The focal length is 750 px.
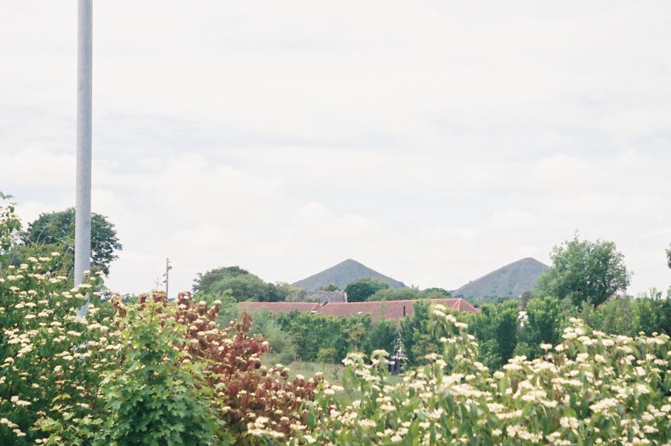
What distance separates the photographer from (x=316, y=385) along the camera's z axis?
6.46 meters

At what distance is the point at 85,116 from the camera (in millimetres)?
9465

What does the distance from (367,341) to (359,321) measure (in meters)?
1.14

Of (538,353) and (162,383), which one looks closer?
(162,383)

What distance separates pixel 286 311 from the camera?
1772 inches

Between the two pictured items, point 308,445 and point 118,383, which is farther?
point 118,383

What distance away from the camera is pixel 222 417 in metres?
8.34

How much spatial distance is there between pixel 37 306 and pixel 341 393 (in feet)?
11.6

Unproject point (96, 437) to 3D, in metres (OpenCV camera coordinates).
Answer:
(-1.98, 1.79, 6.48)

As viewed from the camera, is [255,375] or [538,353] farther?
[538,353]

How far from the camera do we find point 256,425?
562 centimetres

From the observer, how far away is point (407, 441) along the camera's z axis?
4.93 meters

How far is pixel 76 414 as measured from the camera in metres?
7.29

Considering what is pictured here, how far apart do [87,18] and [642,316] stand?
20.2 meters

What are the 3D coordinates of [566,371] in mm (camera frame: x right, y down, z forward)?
(1755, 1127, 5511)

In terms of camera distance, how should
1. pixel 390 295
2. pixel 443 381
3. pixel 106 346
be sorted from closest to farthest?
pixel 443 381
pixel 106 346
pixel 390 295

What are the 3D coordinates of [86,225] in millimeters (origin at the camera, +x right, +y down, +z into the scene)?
(-2971, 53, 9530)

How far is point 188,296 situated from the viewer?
10.2 metres

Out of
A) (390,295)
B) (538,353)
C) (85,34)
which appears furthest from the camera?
(390,295)

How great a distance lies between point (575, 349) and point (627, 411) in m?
0.83

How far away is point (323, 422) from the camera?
612 cm

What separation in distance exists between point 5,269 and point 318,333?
32.2 metres

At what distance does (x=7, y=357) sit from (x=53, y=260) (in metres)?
2.76
